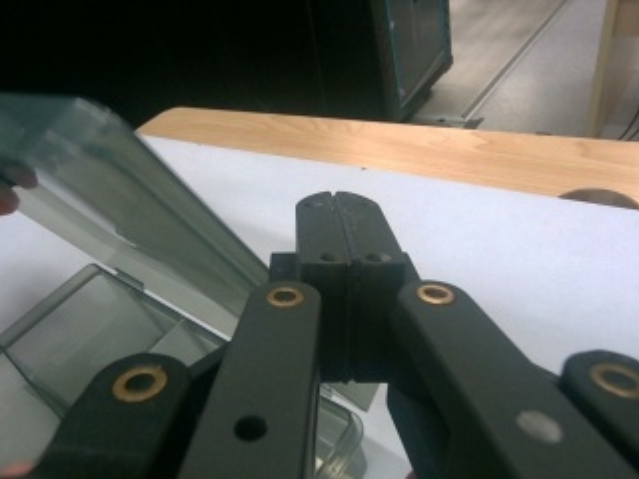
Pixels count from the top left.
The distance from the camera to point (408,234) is 0.27 m.
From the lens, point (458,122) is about 1.68 m away.
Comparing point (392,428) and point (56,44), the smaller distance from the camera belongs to point (392,428).
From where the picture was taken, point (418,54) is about 1.72 m away.
